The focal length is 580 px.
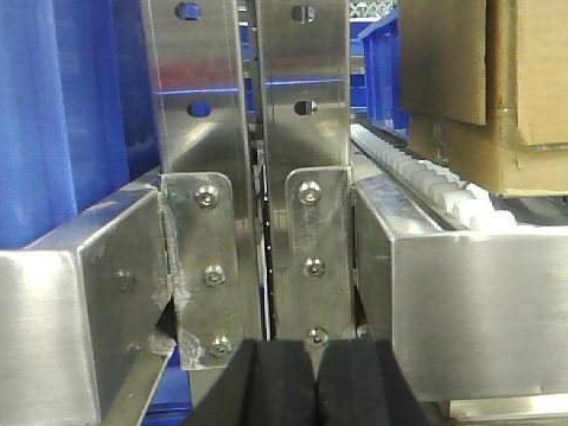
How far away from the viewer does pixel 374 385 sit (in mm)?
85

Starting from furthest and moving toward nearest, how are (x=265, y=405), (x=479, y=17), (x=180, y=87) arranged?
1. (x=479, y=17)
2. (x=180, y=87)
3. (x=265, y=405)

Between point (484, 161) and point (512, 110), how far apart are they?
4.8 cm

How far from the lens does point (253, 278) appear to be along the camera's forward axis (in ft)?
1.105

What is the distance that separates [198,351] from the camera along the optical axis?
347 millimetres

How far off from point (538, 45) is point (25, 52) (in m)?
0.331

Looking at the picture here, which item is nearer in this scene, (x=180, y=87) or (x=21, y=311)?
(x=21, y=311)

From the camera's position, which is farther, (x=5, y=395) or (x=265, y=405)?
(x=5, y=395)

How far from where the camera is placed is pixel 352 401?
8.1cm

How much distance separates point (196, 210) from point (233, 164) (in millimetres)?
32

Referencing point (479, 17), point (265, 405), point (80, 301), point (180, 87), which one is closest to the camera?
point (265, 405)

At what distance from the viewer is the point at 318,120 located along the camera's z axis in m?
0.312

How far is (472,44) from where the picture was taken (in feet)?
1.352

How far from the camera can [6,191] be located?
243mm

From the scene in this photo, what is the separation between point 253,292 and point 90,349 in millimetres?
146

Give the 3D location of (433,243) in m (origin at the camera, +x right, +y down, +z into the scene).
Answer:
(0.052, 0.011, 0.203)

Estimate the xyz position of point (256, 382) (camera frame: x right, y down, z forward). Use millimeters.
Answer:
(-4, 26, 90)

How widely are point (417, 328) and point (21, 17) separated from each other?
0.194 m

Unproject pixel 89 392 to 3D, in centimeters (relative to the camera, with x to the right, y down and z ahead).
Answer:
(-6.6, 6.1, 20.4)

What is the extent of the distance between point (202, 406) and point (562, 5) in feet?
1.351

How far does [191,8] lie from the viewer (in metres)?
0.283

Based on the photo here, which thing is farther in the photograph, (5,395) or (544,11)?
(544,11)

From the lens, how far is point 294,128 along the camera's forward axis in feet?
1.027
